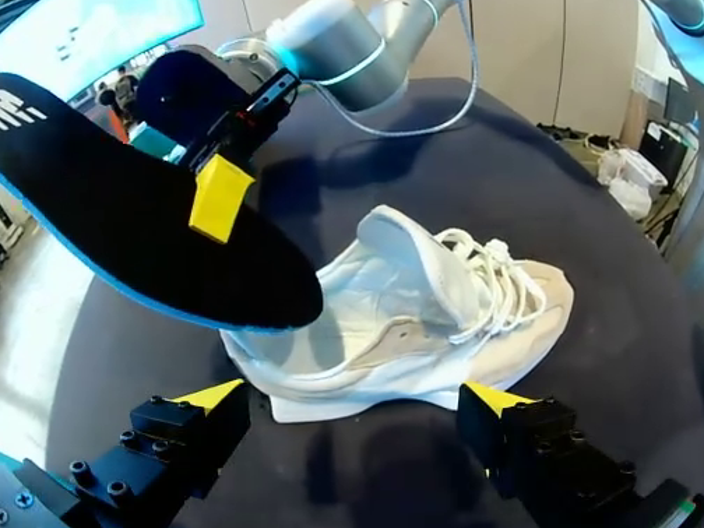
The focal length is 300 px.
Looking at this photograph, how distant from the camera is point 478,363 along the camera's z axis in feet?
0.605

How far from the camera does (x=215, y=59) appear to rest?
0.519ft

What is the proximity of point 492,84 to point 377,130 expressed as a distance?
1.893m

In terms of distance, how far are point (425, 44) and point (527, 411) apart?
88.50 inches

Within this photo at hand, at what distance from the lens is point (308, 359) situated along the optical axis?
18.8 cm

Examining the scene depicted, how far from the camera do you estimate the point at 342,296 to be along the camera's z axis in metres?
0.220

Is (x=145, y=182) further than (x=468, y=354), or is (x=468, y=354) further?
(x=468, y=354)

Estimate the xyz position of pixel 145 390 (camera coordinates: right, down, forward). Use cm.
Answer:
(-24.0, 14.4, 25.9)

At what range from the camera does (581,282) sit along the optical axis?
263 millimetres

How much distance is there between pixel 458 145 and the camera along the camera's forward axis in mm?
485

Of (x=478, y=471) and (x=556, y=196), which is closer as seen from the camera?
(x=478, y=471)

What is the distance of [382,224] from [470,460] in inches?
7.56

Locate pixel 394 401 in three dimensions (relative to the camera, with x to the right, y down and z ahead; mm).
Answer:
(36, 115, 226)

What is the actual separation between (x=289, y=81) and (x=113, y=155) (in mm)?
117

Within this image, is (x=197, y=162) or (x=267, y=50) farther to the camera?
(x=267, y=50)

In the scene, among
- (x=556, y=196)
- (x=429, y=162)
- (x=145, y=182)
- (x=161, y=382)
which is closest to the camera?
(x=145, y=182)

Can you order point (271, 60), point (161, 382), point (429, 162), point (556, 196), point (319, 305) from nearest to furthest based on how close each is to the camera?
point (319, 305), point (271, 60), point (161, 382), point (556, 196), point (429, 162)

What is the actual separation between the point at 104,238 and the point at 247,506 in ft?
0.764

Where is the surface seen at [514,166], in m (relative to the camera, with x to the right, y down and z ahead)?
(0.272, -0.165, 0.423)

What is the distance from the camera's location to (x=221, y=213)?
13.0 centimetres

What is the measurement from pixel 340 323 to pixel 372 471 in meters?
0.123

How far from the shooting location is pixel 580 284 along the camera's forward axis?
263 mm

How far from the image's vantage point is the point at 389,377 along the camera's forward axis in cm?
16.8
